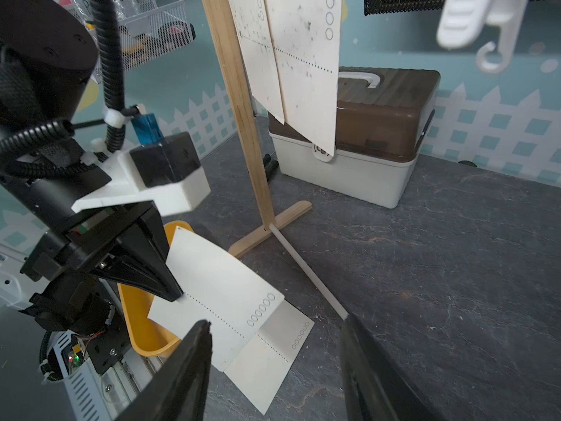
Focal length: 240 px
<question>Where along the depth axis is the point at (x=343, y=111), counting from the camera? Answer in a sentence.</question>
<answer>The estimated depth of the point at (x=343, y=111) from the camera is 43 cm.</answer>
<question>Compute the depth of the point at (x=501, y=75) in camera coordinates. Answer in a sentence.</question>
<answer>In this image, the depth of the point at (x=501, y=75) is roughly 48 cm.</answer>
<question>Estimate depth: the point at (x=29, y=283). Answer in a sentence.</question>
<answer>The depth of the point at (x=29, y=283) is 33 cm.</answer>
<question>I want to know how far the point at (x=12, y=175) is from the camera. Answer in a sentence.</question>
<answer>The distance between the lens and the point at (x=12, y=175) is 16 cm.</answer>
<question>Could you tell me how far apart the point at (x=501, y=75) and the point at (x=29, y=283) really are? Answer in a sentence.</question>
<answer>The distance from the point at (x=501, y=75) to the point at (x=29, y=283) is 90 cm.</answer>
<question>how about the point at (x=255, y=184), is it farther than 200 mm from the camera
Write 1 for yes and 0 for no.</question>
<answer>1</answer>
